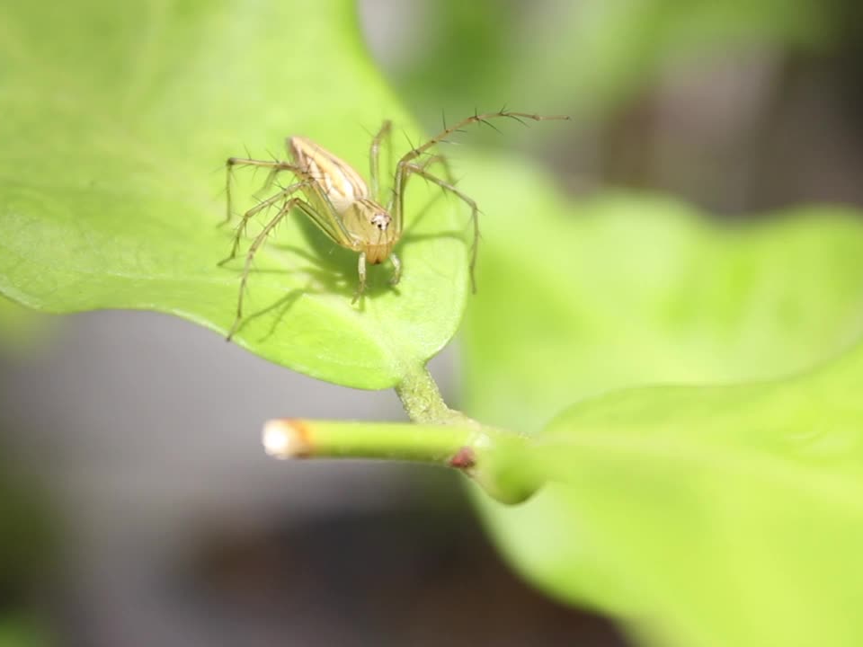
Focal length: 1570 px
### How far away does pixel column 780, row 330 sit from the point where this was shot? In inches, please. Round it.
4in

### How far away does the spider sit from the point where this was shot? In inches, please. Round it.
4in

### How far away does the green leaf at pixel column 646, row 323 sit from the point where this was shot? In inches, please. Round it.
4in

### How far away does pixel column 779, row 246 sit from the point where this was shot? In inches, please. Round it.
4in

